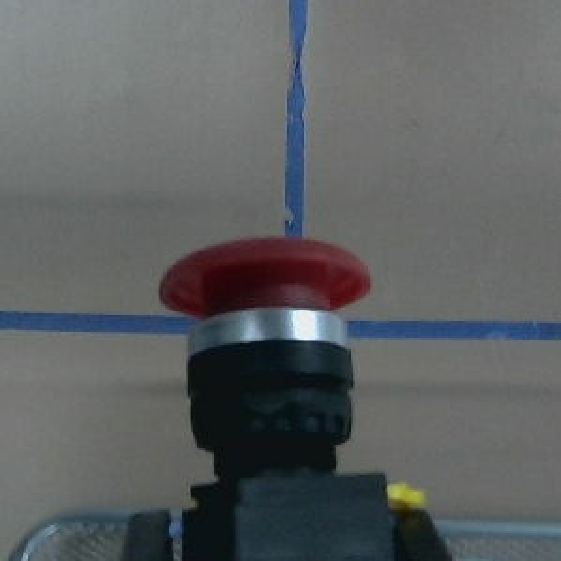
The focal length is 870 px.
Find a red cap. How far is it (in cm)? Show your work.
Pixel: (241, 274)
Edges: (161, 281), (367, 269)
Span in pixels = sqrt((367 - 161)**2 + (281 - 269)**2) = 206 px
Real span ~ 4.2 cm
Depth = focal length * real span / span in pixels = 870 * 4.2 / 206 = 17.7 cm
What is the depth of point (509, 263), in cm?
47.6
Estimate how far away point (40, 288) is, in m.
0.459
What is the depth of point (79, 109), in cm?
46.5
